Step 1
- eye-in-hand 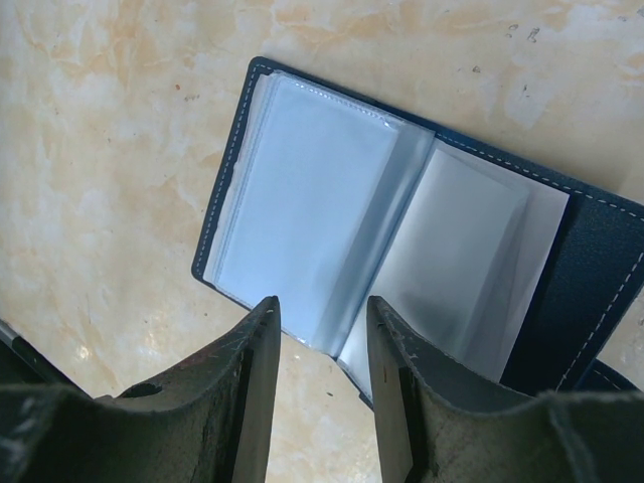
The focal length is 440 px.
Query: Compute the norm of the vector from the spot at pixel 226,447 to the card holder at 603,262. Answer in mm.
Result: around 117 millimetres
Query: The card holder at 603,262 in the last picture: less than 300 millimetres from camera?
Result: yes
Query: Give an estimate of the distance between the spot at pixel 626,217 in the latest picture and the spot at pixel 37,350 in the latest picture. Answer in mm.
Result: around 346 millimetres
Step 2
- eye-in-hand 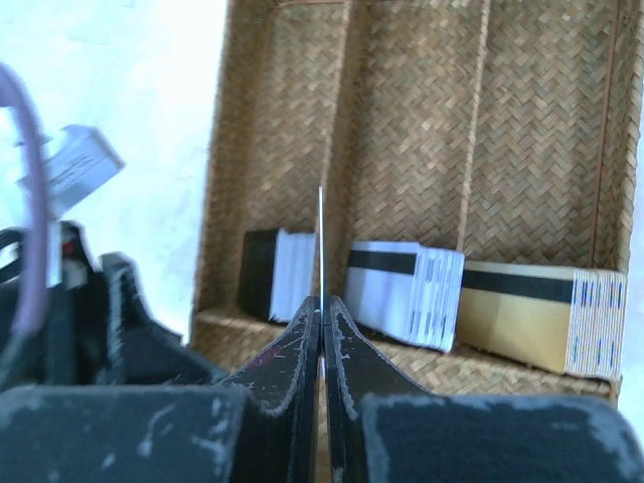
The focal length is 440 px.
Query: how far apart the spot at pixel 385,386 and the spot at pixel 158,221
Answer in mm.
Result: around 342 millimetres
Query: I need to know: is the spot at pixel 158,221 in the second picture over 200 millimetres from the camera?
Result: yes
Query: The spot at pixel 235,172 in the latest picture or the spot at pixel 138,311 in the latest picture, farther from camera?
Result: the spot at pixel 235,172 in the latest picture
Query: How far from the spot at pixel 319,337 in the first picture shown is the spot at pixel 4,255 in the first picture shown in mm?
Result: around 251 millimetres
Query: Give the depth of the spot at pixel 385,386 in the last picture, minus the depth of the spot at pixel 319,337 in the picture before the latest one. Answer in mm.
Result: -100 millimetres
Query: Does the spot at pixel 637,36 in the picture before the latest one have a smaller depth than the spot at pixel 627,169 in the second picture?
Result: yes
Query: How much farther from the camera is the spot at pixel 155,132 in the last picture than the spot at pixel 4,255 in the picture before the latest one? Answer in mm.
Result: 88 millimetres
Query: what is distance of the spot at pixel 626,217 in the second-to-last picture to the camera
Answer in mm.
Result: around 123 millimetres
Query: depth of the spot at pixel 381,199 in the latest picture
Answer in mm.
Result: around 321 millimetres
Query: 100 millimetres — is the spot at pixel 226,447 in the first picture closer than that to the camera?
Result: yes
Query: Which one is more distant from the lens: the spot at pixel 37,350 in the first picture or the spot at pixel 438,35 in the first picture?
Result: the spot at pixel 37,350 in the first picture
